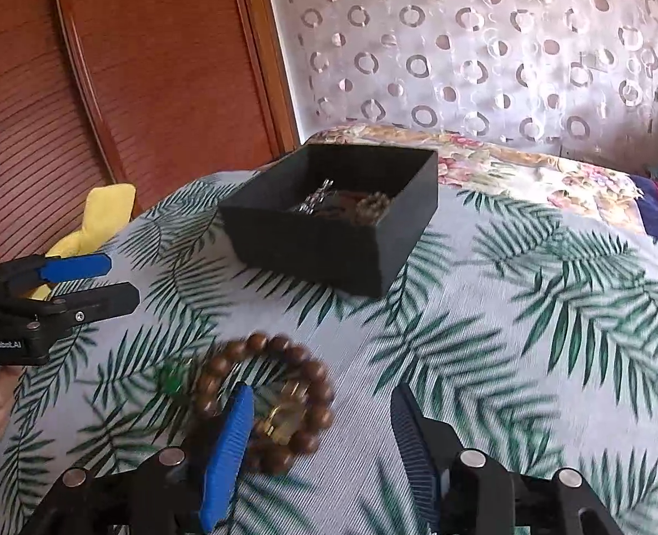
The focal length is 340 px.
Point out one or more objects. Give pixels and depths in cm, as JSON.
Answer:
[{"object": "palm-print bedspread", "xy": [573, 321], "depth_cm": 17.1}, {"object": "black box", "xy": [329, 221], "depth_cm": 19.4}]

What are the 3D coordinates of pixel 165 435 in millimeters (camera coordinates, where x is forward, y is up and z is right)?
(157, -91, -91)

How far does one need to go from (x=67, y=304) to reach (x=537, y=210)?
360 mm

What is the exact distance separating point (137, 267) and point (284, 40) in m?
2.269

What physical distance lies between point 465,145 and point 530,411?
1.299 meters

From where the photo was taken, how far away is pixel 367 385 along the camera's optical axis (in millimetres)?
166

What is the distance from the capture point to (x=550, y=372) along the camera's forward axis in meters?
0.149

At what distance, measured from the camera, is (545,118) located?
152.6 centimetres

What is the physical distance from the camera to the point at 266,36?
181.7cm

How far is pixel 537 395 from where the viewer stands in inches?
5.54

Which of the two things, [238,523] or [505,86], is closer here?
[238,523]

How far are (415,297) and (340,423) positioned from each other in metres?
0.095

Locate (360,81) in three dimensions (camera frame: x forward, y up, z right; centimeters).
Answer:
(194.7, 119.3, 19.9)

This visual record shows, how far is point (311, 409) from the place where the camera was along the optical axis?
15.0 cm

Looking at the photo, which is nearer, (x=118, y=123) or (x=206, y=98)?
(x=118, y=123)

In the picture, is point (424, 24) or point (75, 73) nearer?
point (75, 73)

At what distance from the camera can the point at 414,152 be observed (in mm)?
265

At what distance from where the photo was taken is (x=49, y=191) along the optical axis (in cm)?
65.2
